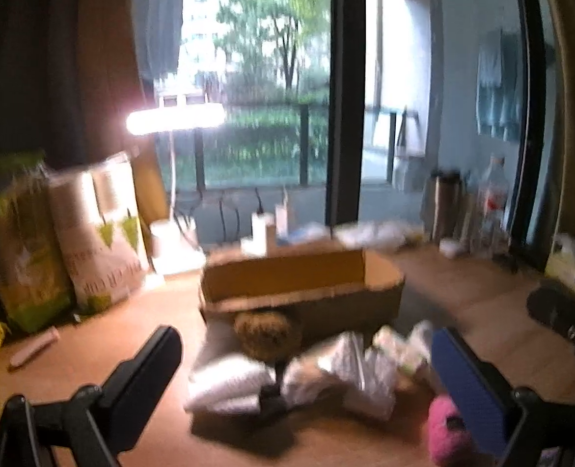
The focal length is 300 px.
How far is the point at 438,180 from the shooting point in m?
0.596

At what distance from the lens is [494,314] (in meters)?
0.383

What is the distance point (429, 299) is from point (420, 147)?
219.2 centimetres

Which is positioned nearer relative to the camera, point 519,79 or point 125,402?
point 125,402

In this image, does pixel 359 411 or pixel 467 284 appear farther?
pixel 467 284

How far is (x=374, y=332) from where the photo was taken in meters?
0.375

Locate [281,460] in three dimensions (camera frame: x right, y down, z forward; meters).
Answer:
(-0.008, 0.197, 0.208)

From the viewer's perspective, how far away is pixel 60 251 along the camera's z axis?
35.9 centimetres

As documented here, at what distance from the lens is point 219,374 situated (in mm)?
270

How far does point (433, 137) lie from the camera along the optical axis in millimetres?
2191

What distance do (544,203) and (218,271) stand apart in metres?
1.083

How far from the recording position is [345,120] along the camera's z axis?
0.684 metres

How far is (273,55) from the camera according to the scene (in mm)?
733

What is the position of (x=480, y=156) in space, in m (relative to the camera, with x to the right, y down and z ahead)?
(1.422, -0.588, 1.843)

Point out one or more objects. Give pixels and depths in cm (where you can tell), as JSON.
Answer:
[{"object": "pink fuzzy pouch", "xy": [448, 433], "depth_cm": 18.9}, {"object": "brown fuzzy ball", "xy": [267, 330], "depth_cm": 30.3}, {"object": "pink stick", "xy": [33, 352]}]

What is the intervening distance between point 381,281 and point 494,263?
0.322 meters

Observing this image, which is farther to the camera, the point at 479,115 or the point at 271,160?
the point at 479,115

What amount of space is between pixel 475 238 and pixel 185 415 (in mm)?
653
